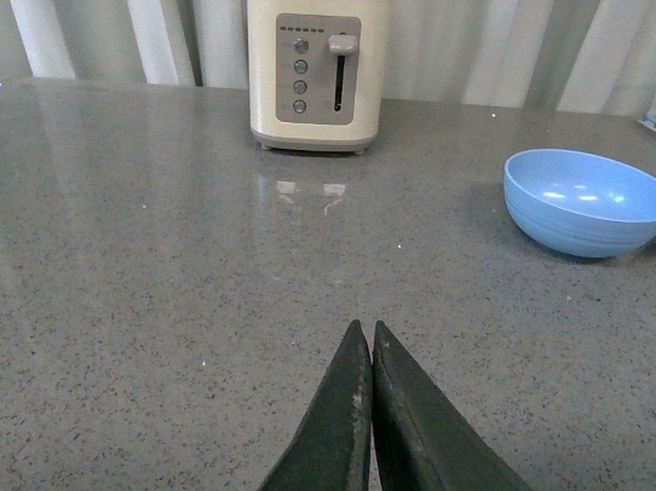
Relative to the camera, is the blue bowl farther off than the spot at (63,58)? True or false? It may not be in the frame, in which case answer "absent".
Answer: False.
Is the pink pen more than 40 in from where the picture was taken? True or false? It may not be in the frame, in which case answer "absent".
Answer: absent
